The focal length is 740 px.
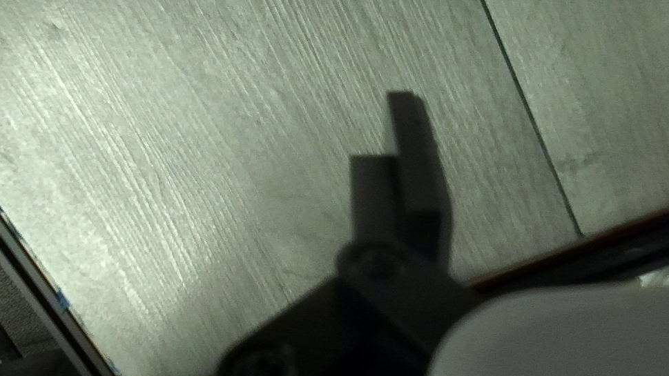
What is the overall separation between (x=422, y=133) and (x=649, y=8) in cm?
29.5

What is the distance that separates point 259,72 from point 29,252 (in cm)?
19.1

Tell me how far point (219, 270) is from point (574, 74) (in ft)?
0.780

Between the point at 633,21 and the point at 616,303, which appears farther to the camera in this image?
the point at 633,21

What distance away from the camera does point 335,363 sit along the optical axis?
10.3 cm

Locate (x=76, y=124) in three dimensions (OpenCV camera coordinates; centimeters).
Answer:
(-14.7, -3.7, 42.3)

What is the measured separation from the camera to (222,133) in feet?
1.378

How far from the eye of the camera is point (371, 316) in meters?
0.105

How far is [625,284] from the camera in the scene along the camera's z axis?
0.434m

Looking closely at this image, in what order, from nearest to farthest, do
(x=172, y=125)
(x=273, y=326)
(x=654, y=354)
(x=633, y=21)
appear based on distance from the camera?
(x=654, y=354), (x=273, y=326), (x=633, y=21), (x=172, y=125)

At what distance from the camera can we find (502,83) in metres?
0.396

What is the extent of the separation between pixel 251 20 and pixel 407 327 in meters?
0.312

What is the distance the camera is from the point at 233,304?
47.5 centimetres

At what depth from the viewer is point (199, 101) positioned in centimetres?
41.2

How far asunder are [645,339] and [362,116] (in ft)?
1.101

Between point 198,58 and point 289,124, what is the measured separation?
2.43 inches

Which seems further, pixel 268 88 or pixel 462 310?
pixel 268 88

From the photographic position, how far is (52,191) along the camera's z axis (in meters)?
0.444

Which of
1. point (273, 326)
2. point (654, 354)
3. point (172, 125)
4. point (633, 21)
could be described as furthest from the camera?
point (172, 125)

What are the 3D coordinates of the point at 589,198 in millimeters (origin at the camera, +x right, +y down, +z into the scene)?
(145, 5, 425)

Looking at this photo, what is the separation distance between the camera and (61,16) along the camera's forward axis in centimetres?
39.3

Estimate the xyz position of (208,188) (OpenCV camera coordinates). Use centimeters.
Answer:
(-7.4, -0.1, 43.7)
